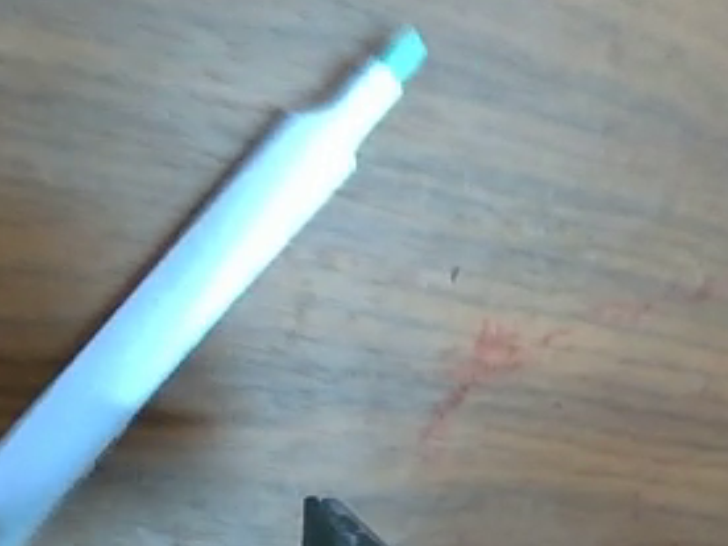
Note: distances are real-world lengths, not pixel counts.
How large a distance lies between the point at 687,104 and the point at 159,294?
0.10 m

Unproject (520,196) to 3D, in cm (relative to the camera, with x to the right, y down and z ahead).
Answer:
(2.6, -1.3, 18.2)

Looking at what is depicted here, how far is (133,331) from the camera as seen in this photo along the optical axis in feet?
0.52

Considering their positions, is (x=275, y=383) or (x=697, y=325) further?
(x=697, y=325)

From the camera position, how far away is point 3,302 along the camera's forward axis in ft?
0.49

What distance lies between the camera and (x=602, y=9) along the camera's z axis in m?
0.18

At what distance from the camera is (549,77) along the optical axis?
7.07 inches

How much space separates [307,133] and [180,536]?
0.230ft

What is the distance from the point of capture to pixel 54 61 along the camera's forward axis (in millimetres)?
147

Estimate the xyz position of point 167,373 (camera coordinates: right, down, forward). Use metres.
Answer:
(-0.031, 0.016, 0.161)

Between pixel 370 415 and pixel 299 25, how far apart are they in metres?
0.07

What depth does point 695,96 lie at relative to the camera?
0.19 metres

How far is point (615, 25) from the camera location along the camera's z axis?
0.598ft

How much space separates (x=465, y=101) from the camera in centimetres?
17.4

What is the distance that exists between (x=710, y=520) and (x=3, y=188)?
0.494 ft

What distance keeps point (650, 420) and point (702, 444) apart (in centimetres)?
1.4

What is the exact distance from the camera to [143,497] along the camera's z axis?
166mm

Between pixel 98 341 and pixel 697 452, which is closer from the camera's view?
pixel 98 341

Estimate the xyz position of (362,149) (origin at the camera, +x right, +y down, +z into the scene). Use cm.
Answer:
(-0.1, -2.0, 16.9)

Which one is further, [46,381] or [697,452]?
[697,452]

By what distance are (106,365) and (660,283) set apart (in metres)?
0.10
